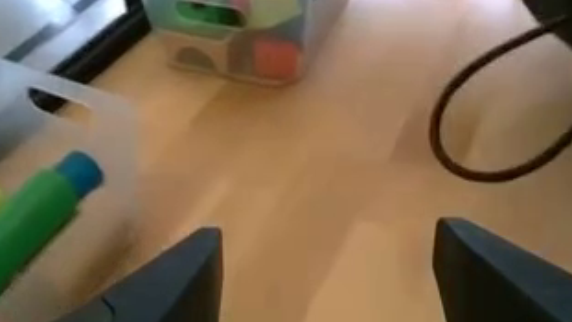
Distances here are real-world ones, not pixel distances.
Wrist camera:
As the crow flies, point (48, 91) to point (57, 131) is 0.03 m.
Of point (348, 142) and point (76, 240), the camera is farther from point (348, 142).
The camera is separated from point (539, 59) by 0.48 m.
Relative to the camera, point (57, 131) sits at a depth of 0.37 m.
